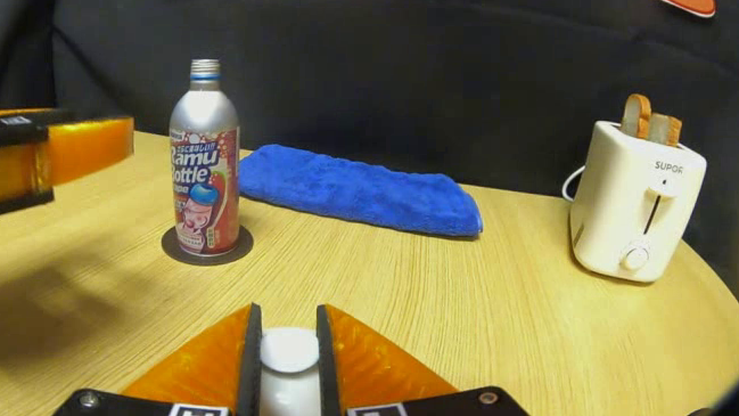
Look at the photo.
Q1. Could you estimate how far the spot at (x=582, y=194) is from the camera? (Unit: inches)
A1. 17.2 inches.

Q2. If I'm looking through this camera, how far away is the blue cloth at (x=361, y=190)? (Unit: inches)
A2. 19.1 inches.

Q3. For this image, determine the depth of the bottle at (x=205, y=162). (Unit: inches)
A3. 10.9 inches.

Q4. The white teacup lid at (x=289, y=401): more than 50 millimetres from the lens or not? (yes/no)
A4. Yes.

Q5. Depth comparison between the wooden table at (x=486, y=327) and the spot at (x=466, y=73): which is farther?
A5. The spot at (x=466, y=73).

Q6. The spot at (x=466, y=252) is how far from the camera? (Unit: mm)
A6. 402 millimetres.

